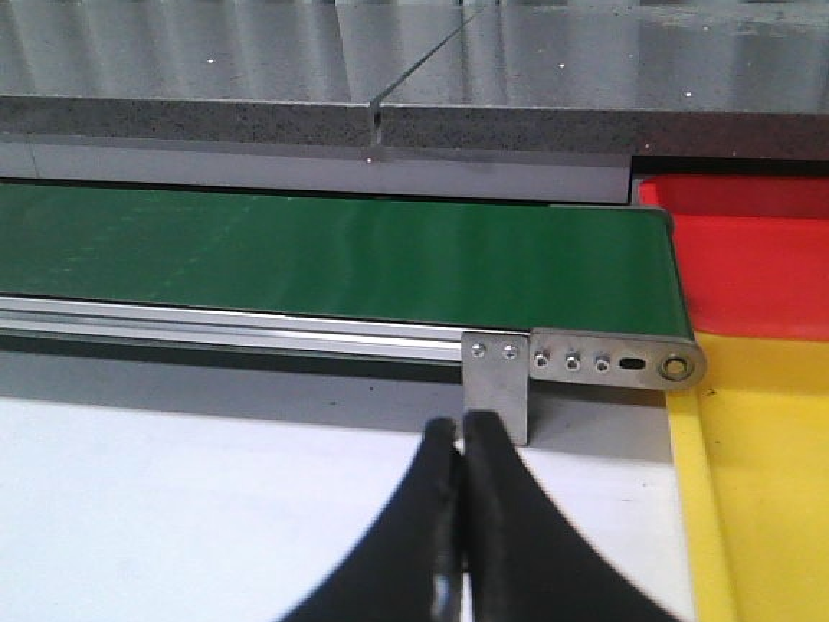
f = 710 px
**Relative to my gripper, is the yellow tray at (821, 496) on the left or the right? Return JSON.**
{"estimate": "right"}

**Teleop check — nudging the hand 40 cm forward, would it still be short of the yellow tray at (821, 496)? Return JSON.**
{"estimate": false}

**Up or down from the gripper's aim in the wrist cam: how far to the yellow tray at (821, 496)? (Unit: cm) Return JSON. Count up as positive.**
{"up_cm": -14}

